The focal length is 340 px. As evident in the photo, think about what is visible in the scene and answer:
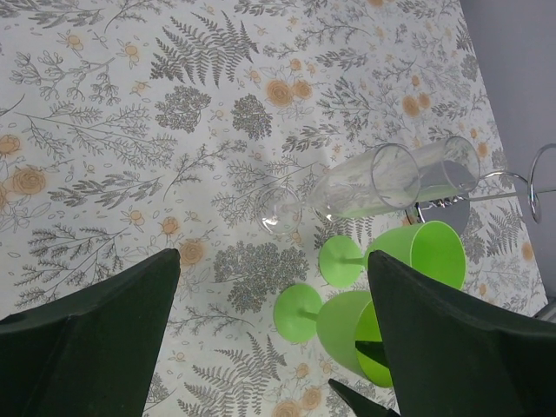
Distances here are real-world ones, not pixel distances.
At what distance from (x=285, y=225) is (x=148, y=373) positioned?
34.7 centimetres

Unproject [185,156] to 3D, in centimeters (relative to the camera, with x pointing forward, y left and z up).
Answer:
(40.7, 11.4, 6.8)

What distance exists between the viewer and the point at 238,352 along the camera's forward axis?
0.41 metres

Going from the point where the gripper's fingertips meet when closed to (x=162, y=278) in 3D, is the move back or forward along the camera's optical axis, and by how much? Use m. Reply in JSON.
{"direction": "back", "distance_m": 0.021}

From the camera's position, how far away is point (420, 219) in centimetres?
55.5

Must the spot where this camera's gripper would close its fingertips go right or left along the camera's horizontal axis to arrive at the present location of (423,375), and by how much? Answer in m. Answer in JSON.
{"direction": "right", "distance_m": 0.044}

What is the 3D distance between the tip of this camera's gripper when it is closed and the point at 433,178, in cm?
22.0

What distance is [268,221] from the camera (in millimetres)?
445

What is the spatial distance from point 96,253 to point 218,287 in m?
0.14

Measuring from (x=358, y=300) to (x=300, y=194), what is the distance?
196 mm

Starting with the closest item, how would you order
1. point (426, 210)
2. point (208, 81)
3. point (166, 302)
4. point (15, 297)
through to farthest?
point (166, 302) → point (15, 297) → point (208, 81) → point (426, 210)

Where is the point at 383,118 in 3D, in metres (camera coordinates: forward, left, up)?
(0.563, -0.173, 0.158)

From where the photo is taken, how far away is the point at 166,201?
39.0 centimetres

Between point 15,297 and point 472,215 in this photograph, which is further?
point 472,215

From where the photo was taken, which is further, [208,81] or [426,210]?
[426,210]

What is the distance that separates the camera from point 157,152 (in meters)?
0.39

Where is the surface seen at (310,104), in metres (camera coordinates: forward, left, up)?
(0.499, -0.045, 0.160)

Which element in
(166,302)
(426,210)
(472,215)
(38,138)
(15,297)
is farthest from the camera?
(472,215)

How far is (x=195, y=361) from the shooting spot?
38.3 centimetres

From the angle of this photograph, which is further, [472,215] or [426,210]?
[472,215]

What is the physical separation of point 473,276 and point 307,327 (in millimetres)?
363

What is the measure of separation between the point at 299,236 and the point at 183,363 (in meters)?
0.21

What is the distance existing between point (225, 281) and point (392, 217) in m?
0.29

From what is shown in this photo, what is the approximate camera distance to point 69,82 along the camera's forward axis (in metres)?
0.36

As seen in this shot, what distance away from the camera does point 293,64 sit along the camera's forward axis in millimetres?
494

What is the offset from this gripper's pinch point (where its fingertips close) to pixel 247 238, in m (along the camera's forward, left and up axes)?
(0.280, 0.038, -0.014)

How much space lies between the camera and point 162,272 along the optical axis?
129 mm
